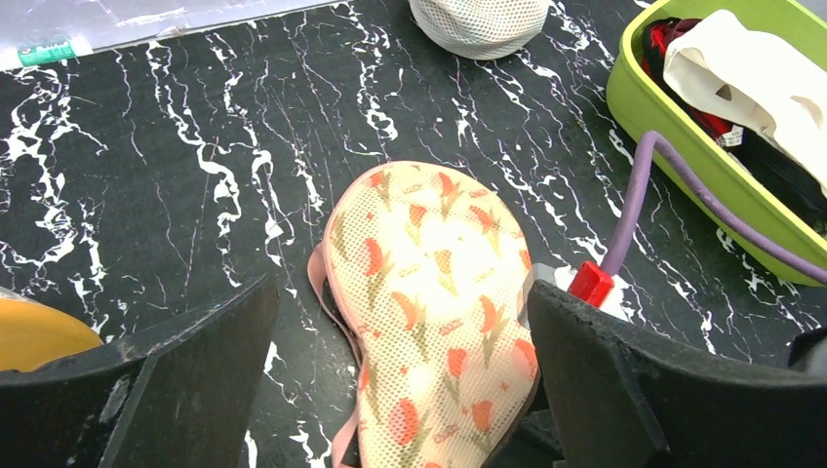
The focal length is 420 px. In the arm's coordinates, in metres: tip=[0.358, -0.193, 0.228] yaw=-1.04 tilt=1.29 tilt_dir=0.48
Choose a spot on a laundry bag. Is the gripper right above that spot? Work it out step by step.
Laundry bag: at (420, 258)
Going straight down, the gripper lands at: (364, 359)
Error right in the picture ≈ 0.039 m
Error up in the picture ≈ 0.077 m
Picture right, in the arm's axes = (cos(yaw), sin(yaw)) = (cos(-1.04), sin(-1.04)) = (0.506, -0.862)
Picture up, in the arm's axes = (-sin(yaw), cos(yaw)) = (0.862, 0.506)
Move = error right * picture right + error up * picture up = 0.039 * (0.506, -0.862) + 0.077 * (0.862, 0.506) = (0.086, 0.005) m
Target = tip + move = (0.358, -0.193) + (0.086, 0.005) = (0.444, -0.188) m
Distance to move = sqrt(0.086^2 + 0.005^2) = 0.086 m
Lined up (within 0.02 m)? 0.086 >= 0.02, so no
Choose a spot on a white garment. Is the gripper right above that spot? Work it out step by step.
White garment: at (736, 72)
Going straight down, the gripper lands at: (364, 359)
Error right in the picture ≈ 0.319 m
Error up in the picture ≈ 0.249 m
Picture right, in the arm's axes = (cos(yaw), sin(yaw)) = (cos(-1.04), sin(-1.04)) = (0.506, -0.862)
Picture up, in the arm's axes = (-sin(yaw), cos(yaw)) = (0.862, 0.506)
Move = error right * picture right + error up * picture up = 0.319 * (0.506, -0.862) + 0.249 * (0.862, 0.506) = (0.376, -0.149) m
Target = tip + move = (0.358, -0.193) + (0.376, -0.149) = (0.734, -0.342) m
Distance to move = sqrt(0.376^2 + (-0.149)^2) = 0.404 m
Lined up (within 0.02 m)? 0.404 >= 0.02, so no
